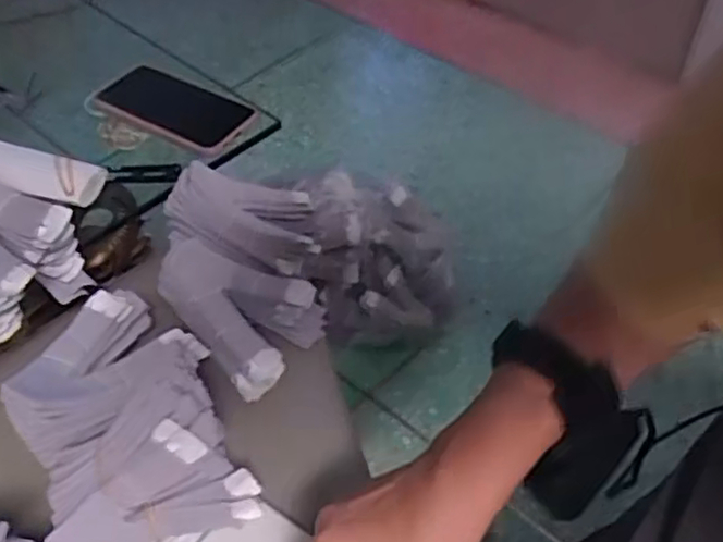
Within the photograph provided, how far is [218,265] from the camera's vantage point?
0.580 m

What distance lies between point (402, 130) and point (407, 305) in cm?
60.4

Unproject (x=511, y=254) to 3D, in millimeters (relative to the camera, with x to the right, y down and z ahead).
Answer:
(255, -29, 1269)

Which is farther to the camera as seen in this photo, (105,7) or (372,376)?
(105,7)

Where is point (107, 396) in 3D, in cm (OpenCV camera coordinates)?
(-17.2, 8.5, 48.4)

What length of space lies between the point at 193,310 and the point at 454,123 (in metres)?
1.113

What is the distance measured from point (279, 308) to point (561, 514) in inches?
10.59

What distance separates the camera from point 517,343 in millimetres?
403

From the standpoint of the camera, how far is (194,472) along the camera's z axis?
1.532 ft

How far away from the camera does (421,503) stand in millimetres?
369

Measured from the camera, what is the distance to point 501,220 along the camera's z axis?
1.342 meters

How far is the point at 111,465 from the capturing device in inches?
17.45

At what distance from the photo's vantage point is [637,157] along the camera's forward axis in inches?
14.20

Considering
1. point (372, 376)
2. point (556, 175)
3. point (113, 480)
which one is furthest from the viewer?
point (556, 175)

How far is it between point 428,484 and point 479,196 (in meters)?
1.079

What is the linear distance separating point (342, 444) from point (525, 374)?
20.0cm

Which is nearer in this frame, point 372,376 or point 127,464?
point 127,464

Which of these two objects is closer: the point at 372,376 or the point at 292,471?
the point at 292,471

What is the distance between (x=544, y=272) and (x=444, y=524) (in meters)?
0.905

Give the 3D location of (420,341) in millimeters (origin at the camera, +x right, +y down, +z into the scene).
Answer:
(84, 100, 1054)

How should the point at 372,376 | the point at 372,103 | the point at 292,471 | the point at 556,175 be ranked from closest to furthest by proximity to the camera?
1. the point at 292,471
2. the point at 372,376
3. the point at 556,175
4. the point at 372,103

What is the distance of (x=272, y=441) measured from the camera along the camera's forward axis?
53.3 cm

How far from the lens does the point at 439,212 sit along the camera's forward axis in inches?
53.02
